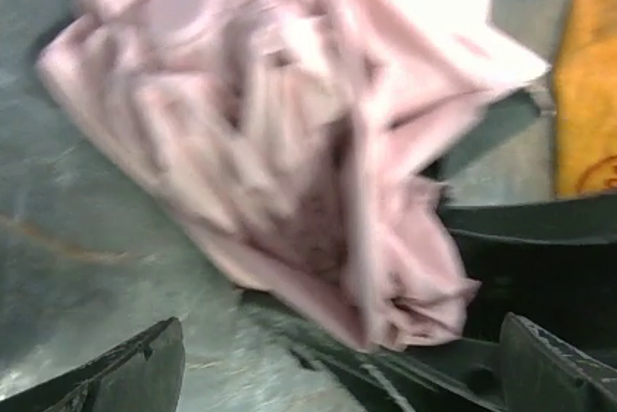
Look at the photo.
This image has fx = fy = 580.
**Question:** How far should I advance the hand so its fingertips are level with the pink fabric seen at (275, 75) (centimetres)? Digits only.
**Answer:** 3.1

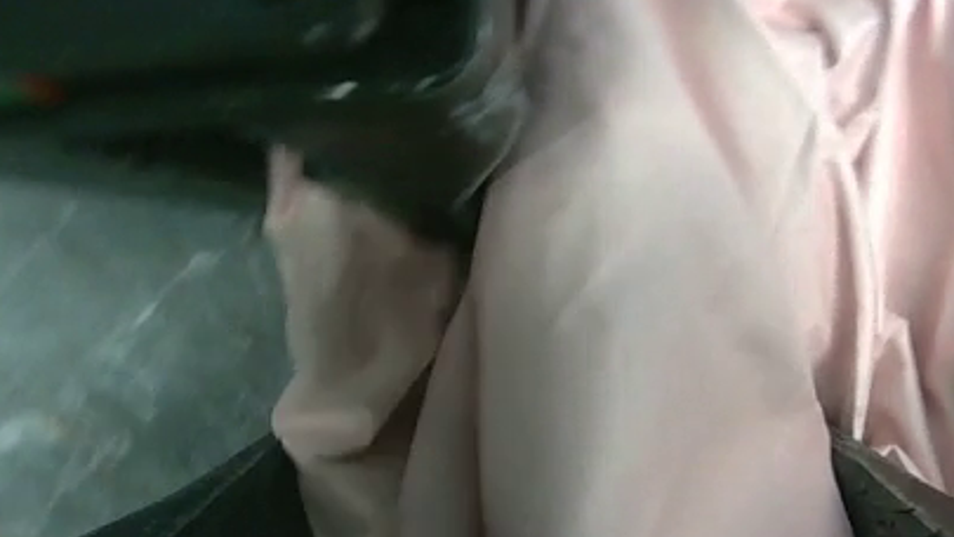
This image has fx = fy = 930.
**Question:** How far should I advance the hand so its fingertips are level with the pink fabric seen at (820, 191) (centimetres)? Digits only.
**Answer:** 1.2

